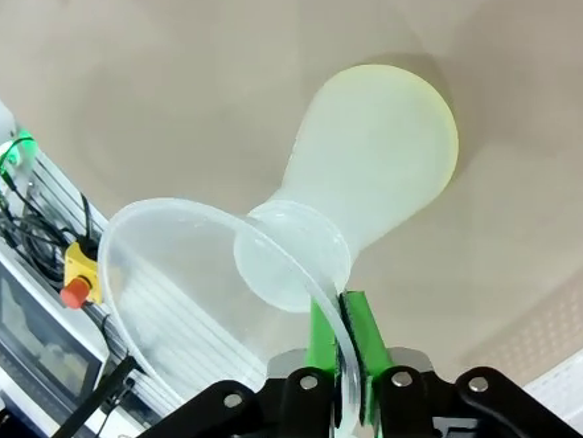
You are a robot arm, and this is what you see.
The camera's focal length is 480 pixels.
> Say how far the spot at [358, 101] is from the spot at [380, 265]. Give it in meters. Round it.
Around 0.14 meters.
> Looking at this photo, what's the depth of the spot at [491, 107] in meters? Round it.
That's 0.28 meters.
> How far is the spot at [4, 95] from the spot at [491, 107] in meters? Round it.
Around 0.50 meters, point to point.
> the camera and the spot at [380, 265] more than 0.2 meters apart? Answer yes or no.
Yes.
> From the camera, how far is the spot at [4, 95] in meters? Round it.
Its depth is about 0.47 meters.
